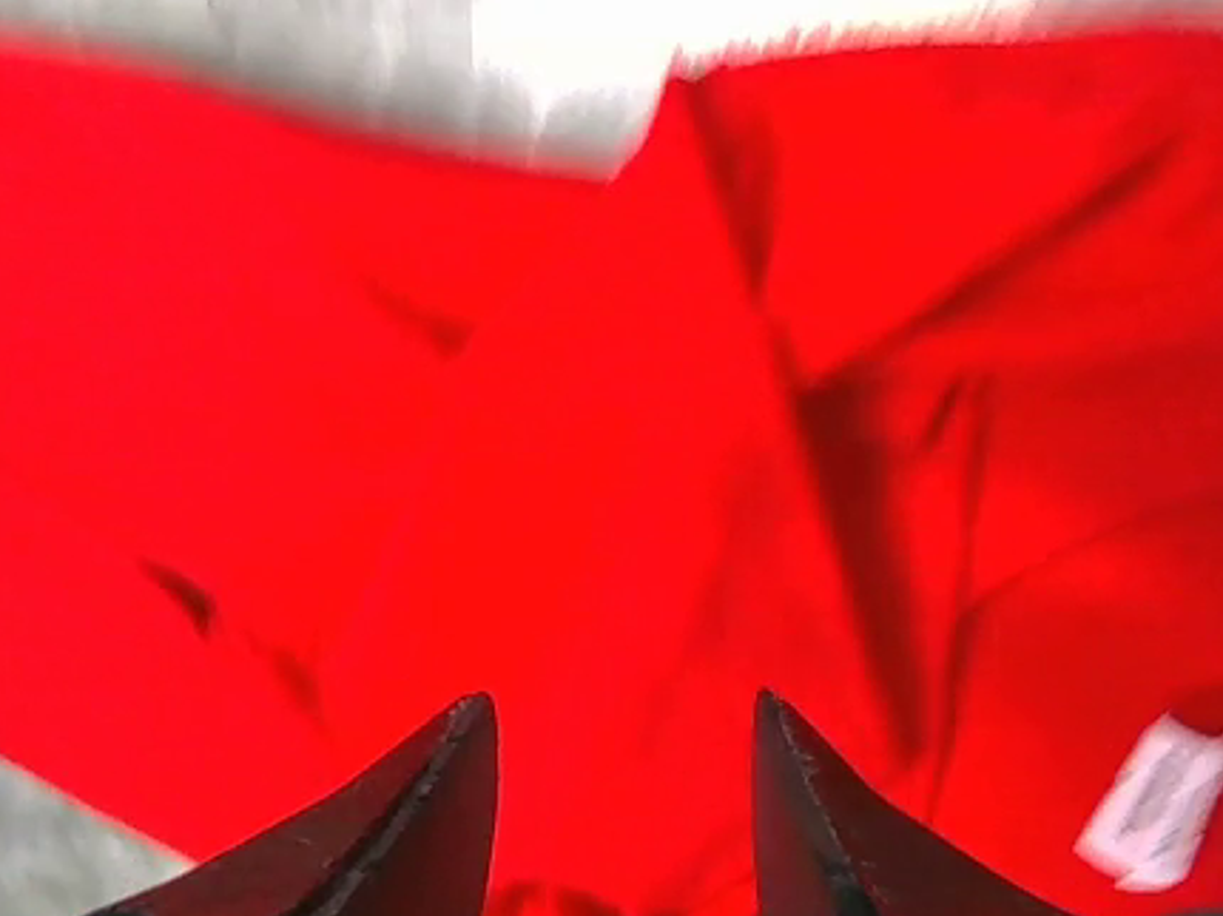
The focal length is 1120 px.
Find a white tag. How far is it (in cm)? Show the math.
Position in the image: (1144, 832)
Opposite edges: (1118, 879), (1208, 734)
Size in the image = √((1208 - 1118)² + (879 - 734)²) = 171 px
True size ≈ 2.8 cm
Distance from the camera = focal length × true size / size in the image = 1120 × 2.8 / 171 = 18.3 cm
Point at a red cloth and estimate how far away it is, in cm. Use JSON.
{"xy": [999, 402], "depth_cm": 18.6}
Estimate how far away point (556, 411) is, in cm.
20.6
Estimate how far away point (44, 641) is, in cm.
34.2
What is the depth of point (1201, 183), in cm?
15.8
